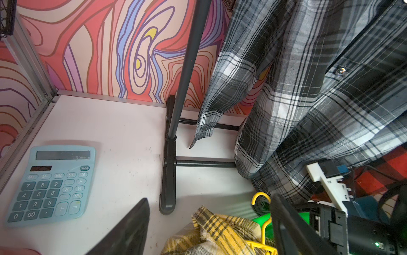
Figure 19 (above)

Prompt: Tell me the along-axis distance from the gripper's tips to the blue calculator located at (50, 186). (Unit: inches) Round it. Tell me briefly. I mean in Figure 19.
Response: 6 inches in the pointing direction.

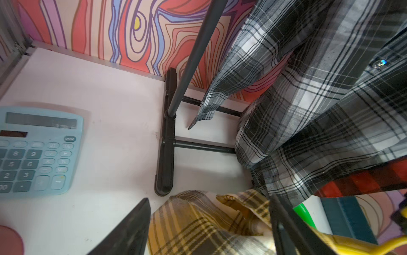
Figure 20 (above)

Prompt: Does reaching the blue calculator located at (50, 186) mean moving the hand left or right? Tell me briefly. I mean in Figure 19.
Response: Left, no doubt.

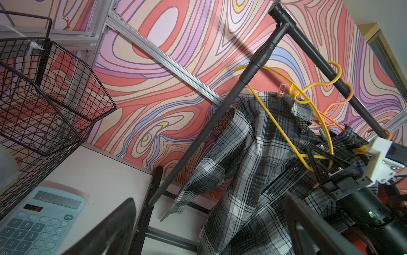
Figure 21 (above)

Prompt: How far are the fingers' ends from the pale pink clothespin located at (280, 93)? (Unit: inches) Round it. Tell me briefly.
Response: 16 inches in a straight line.

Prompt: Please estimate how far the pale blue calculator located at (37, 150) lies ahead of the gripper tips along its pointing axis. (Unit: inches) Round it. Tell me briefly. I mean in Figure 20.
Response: Estimated 6 inches.

